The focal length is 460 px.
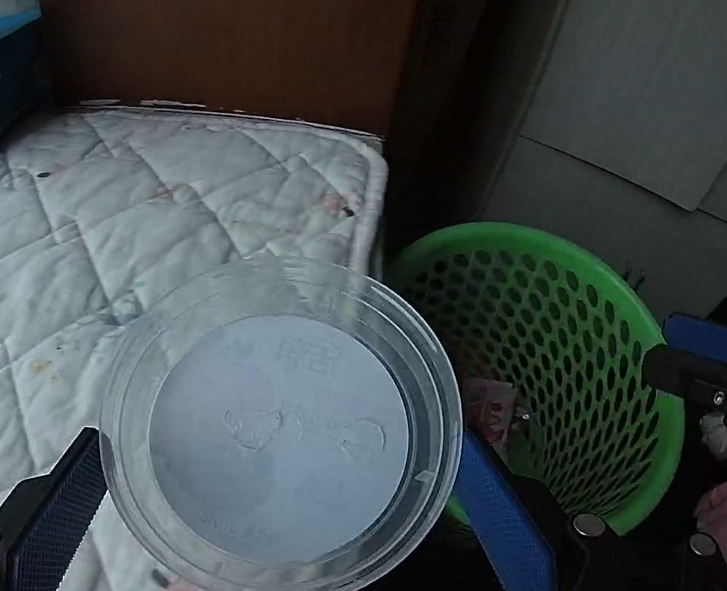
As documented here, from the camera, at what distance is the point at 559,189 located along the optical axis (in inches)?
25.68

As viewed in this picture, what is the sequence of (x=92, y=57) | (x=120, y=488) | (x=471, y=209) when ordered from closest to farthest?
(x=120, y=488) → (x=92, y=57) → (x=471, y=209)

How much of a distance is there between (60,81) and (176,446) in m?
0.372

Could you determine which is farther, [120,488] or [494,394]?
[494,394]

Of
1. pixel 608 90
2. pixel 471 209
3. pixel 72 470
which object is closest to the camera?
pixel 72 470

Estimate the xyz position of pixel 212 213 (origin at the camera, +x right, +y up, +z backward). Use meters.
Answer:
(-0.090, 0.050, -0.265)

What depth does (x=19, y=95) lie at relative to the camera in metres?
0.280

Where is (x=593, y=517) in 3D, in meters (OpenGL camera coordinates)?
(0.048, -0.043, -0.076)

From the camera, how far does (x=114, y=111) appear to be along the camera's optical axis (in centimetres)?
32.1

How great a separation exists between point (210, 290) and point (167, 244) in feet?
0.442

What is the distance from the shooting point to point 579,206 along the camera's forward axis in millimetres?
672

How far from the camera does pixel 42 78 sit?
30.5 cm

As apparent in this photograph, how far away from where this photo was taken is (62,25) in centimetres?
26.9

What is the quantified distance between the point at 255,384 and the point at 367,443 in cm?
3.3

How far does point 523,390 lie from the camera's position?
0.502 m

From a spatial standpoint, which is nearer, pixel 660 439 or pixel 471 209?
pixel 660 439

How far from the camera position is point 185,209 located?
0.857ft

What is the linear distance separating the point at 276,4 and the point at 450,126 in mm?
515

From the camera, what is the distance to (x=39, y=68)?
29.5cm

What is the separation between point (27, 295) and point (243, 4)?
245mm

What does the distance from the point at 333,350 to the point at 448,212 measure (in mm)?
715

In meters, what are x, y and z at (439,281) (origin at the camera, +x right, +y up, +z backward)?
(0.067, 0.012, -0.400)

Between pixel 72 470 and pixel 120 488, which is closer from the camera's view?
pixel 72 470
